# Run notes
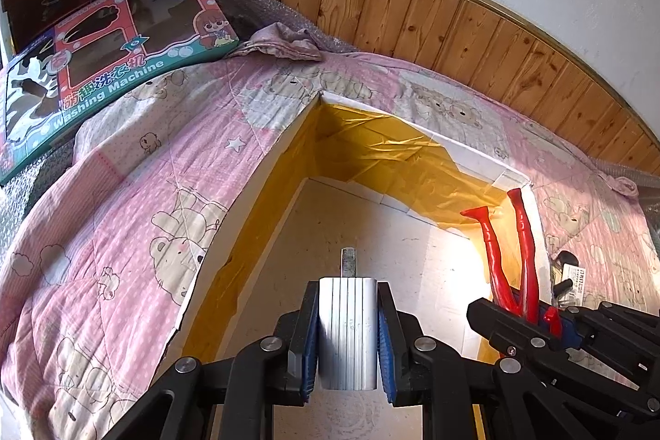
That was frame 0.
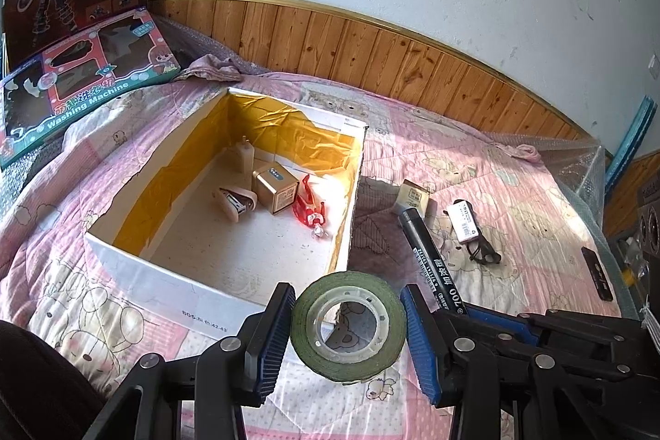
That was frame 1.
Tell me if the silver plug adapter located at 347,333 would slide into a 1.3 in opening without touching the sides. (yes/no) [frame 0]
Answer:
yes
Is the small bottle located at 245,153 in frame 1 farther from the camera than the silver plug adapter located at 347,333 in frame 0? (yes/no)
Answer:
yes
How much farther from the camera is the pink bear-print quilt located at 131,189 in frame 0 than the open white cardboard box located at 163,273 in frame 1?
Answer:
4.1 in
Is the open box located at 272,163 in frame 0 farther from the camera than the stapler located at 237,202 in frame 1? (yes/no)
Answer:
no
